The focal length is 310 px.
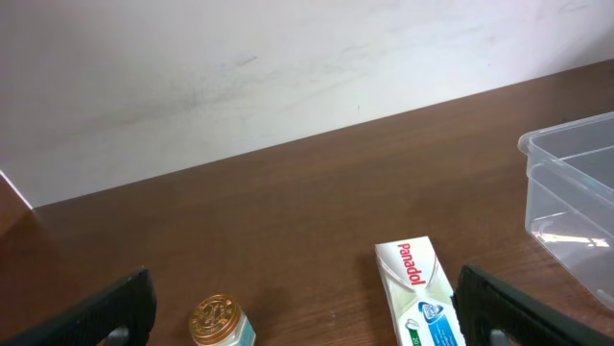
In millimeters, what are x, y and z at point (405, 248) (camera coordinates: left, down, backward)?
(-89, 68, -285)

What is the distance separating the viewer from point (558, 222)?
257 millimetres

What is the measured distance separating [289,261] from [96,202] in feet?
1.555

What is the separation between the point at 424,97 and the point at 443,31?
0.122 m

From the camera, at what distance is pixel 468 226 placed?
1.083 feet

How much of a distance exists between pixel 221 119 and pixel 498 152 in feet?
1.564

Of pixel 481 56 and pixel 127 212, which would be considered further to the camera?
pixel 481 56

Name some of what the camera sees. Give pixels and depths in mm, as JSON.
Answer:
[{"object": "pale wall", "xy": [240, 77], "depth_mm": 574}, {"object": "white Panadol box", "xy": [422, 293], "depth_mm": 242}, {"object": "small gold-lidded jar", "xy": [219, 322], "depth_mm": 234}]

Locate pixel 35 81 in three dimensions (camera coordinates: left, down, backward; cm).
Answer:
(48.5, -16.5, -54.9)

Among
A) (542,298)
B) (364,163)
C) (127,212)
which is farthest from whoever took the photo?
(127,212)

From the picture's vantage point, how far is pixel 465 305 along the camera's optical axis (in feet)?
0.295

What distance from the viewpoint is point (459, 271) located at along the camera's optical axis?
28.7cm

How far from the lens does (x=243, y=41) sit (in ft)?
1.792

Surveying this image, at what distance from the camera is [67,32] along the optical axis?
0.518 metres

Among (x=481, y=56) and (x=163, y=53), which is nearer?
(x=163, y=53)

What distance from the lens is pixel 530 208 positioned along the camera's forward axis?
292 millimetres

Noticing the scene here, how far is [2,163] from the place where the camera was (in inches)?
24.20

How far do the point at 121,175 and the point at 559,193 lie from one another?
2.349 feet
